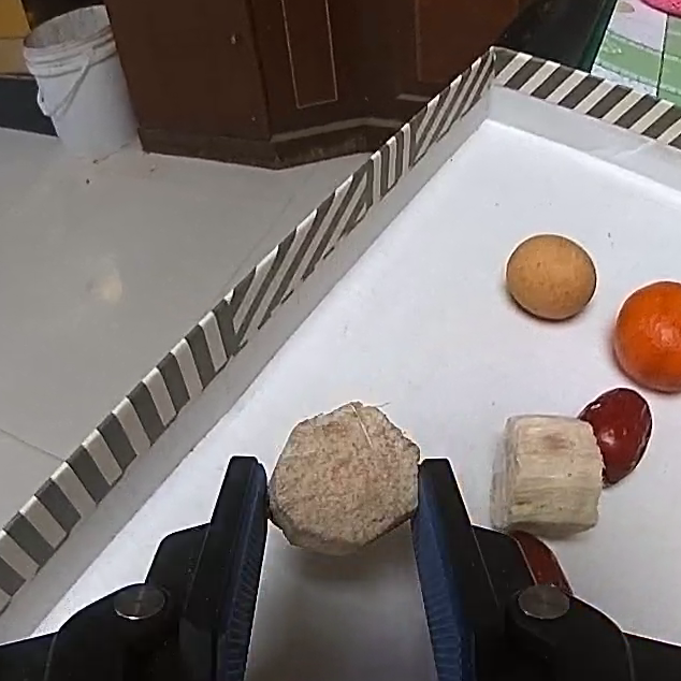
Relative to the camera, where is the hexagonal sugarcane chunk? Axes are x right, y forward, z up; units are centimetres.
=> (0.1, 11.1, -2.9)
